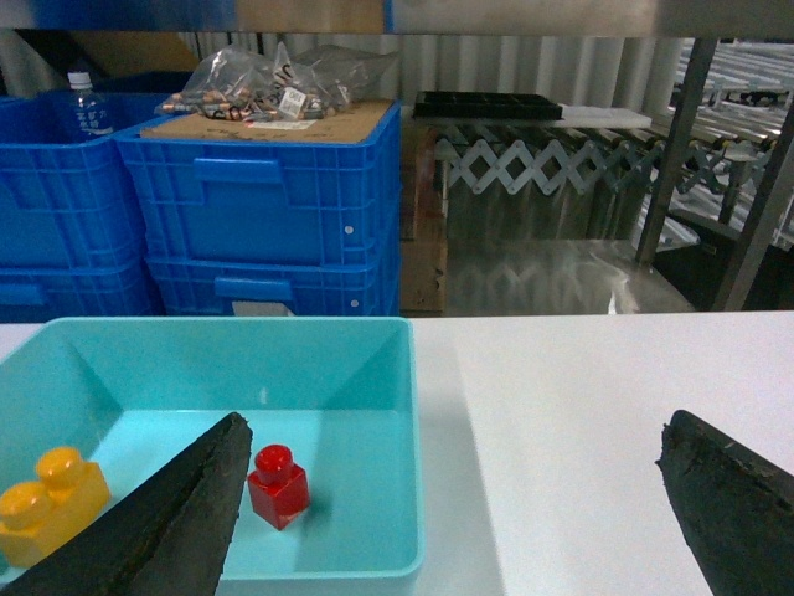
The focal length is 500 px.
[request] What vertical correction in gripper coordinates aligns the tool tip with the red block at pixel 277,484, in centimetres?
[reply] In the gripper frame, the vertical correction needed to align with the red block at pixel 277,484 is 21.2 cm down.
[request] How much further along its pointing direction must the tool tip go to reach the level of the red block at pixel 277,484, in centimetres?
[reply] The red block at pixel 277,484 lies ahead of the gripper tips, along the gripper axis, by 16.5 cm.
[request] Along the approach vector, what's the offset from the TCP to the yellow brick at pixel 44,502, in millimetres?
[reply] The forward distance from the fingertips along the approach axis to the yellow brick at pixel 44,502 is 136 mm.
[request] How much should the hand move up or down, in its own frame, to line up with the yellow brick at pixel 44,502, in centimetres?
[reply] The up/down offset of the yellow brick at pixel 44,502 from the tool axis, in the gripper's own frame, is 19.7 cm down.
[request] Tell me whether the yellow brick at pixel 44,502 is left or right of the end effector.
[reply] Horizontally, the yellow brick at pixel 44,502 is offset from the gripper to the left.
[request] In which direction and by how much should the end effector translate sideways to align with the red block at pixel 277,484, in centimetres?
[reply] The lateral offset of the red block at pixel 277,484 from the gripper fingertips is 10.1 cm left.
